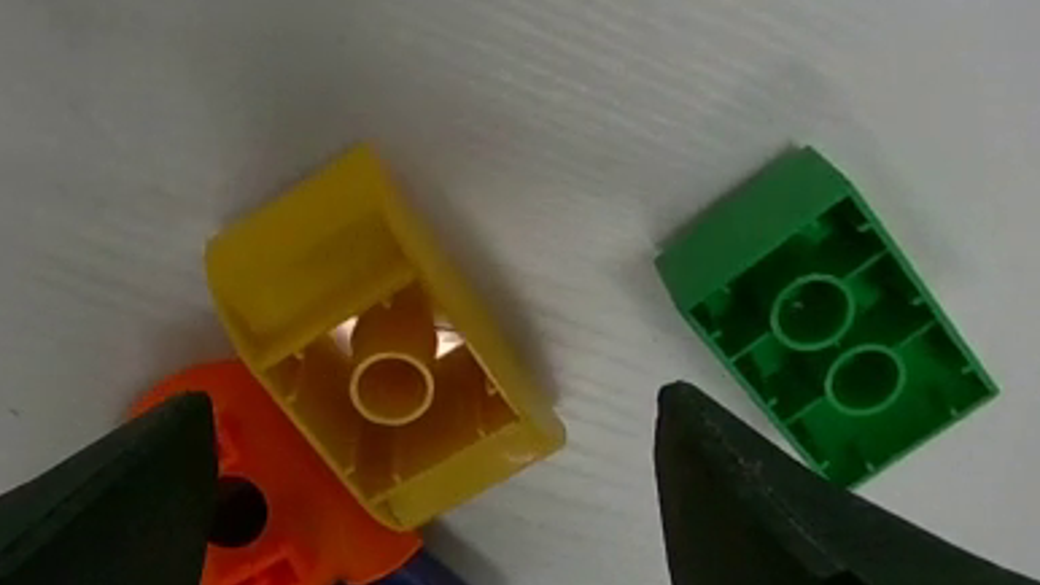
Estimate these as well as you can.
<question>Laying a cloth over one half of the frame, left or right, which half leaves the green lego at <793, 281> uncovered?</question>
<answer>left</answer>
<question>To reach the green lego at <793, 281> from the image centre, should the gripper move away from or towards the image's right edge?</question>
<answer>towards</answer>
